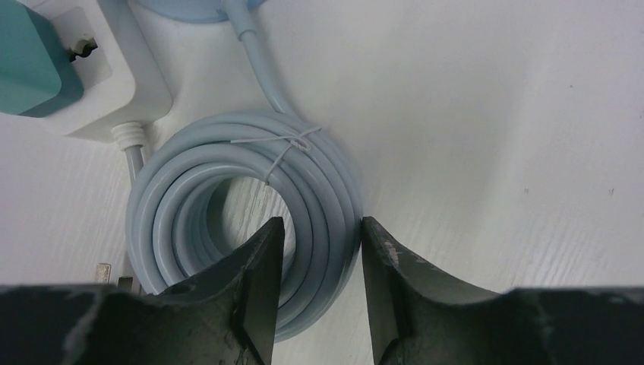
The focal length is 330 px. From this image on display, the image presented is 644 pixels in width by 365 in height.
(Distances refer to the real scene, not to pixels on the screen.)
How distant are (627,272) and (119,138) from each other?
0.268 meters

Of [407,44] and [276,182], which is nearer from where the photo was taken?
[276,182]

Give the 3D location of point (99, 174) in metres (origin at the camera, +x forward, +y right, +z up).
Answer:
(0.176, -0.123, 0.005)

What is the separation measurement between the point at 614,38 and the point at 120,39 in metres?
0.241

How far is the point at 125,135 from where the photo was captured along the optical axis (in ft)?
0.520

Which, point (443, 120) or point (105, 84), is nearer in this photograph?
point (105, 84)

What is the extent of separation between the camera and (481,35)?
0.553ft

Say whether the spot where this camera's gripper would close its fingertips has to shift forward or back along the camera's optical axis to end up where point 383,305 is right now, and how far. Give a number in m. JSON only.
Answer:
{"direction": "back", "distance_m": 0.061}

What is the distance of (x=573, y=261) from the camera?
17.1cm

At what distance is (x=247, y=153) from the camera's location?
0.131 m

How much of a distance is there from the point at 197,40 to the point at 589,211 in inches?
8.84

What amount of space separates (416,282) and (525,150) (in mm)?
131

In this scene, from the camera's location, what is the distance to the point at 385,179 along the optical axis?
172 millimetres

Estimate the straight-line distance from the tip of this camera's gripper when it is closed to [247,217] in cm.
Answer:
4.8

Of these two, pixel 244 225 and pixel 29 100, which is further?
pixel 244 225

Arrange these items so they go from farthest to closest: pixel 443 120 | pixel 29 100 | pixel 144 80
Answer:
pixel 443 120 > pixel 144 80 > pixel 29 100

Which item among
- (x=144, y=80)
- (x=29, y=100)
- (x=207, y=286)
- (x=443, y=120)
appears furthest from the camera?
(x=443, y=120)

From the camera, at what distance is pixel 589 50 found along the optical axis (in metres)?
0.168

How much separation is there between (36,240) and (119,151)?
0.068 m

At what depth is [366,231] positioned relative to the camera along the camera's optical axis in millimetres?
121

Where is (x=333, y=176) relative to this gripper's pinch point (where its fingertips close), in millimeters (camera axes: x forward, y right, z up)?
(-13, 4, 21)

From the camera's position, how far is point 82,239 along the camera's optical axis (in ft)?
0.582

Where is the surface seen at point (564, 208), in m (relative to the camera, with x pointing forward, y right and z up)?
(0.171, 0.124, -0.013)

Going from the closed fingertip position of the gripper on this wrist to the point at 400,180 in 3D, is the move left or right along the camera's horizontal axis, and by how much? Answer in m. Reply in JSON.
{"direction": "right", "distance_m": 0.040}

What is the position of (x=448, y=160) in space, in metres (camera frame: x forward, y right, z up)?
(0.171, 0.063, 0.012)

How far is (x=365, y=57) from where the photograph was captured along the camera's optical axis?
0.170 m

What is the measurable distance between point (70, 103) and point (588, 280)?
26.7 centimetres
